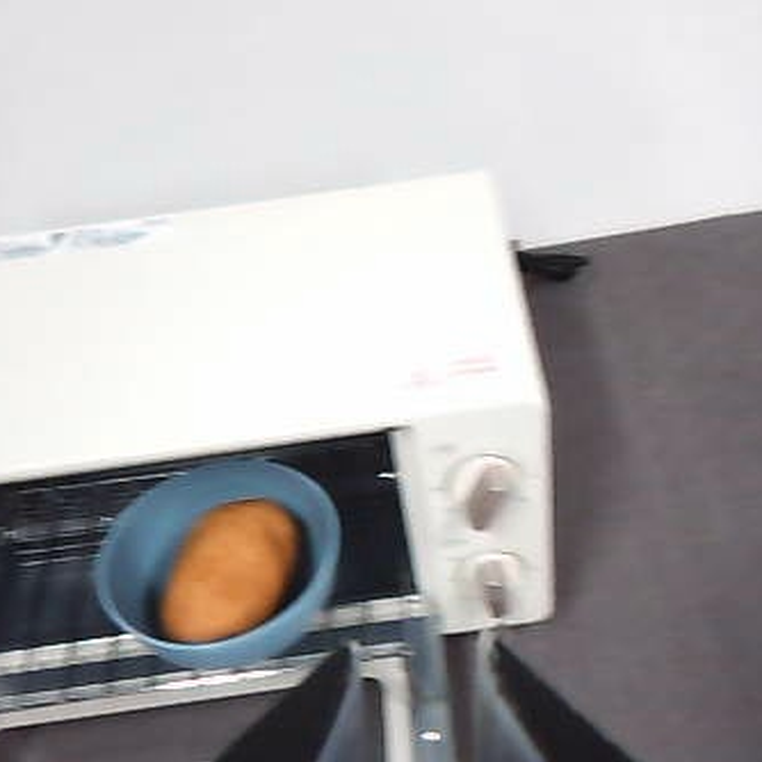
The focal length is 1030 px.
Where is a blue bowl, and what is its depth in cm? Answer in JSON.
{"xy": [133, 562], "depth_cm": 54.7}
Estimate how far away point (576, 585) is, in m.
0.651
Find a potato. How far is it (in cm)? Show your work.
Location: (231, 576)
Endpoints: (202, 642), (263, 500)
Apparent span = √((263 − 202)² + (642 − 500)²) = 155 px
Actual span ≈ 7.9 cm
Depth = focal length × actual span / apparent span = 1030 × 7.9 / 155 = 52.5 cm
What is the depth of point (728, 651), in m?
0.608
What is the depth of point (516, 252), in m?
0.889
